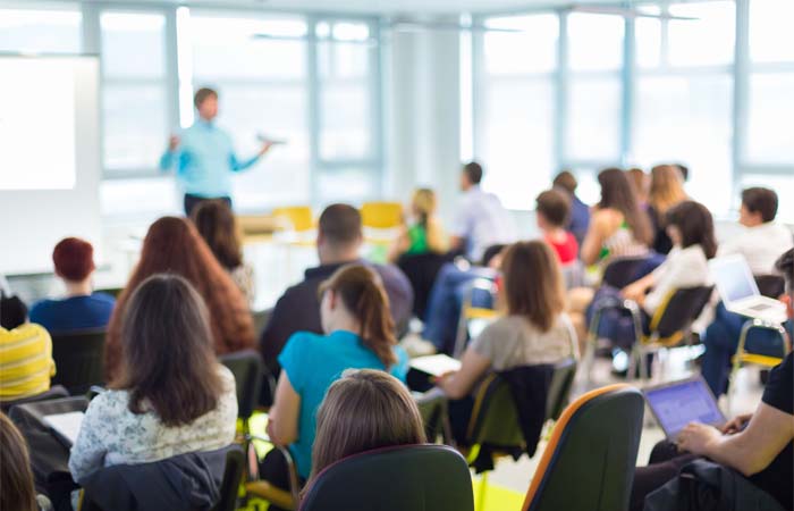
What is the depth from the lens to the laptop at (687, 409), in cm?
350.2
